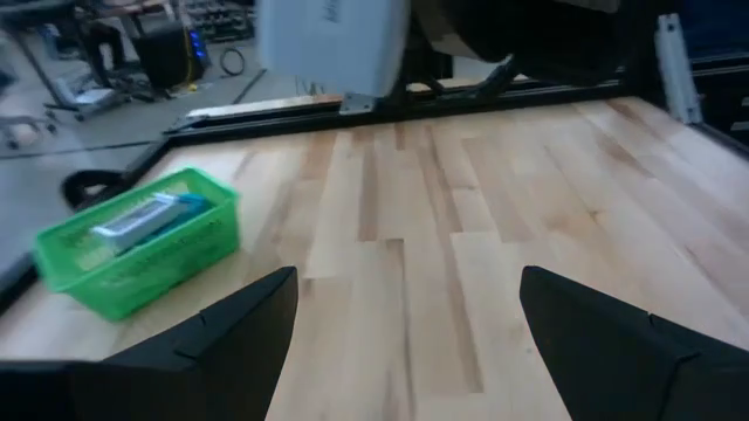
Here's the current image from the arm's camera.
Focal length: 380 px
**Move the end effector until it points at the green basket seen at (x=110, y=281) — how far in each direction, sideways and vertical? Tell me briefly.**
Approximately 22.0cm to the left and 9.4cm down.

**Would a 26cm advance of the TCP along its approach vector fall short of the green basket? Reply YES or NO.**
NO

